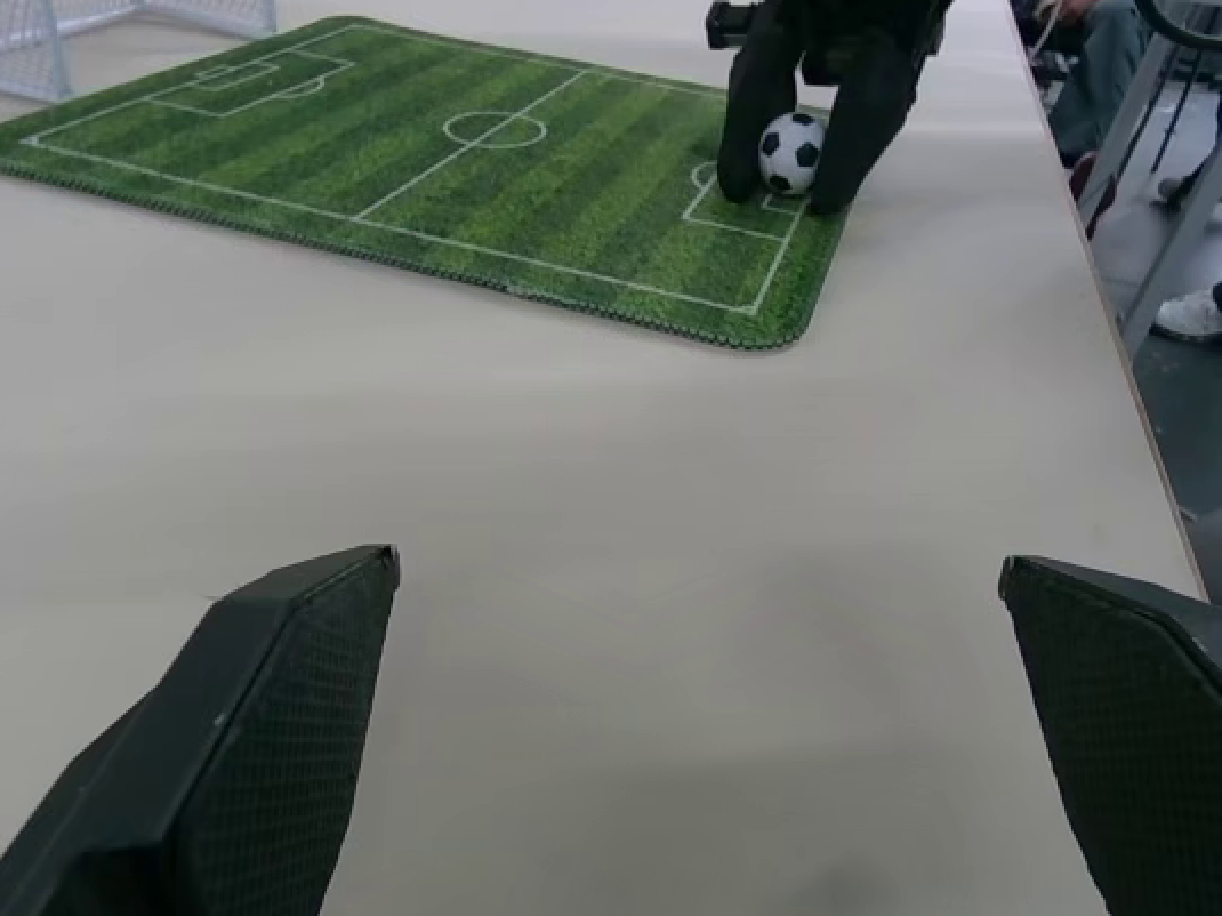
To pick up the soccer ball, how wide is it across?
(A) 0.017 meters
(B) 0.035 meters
(A)

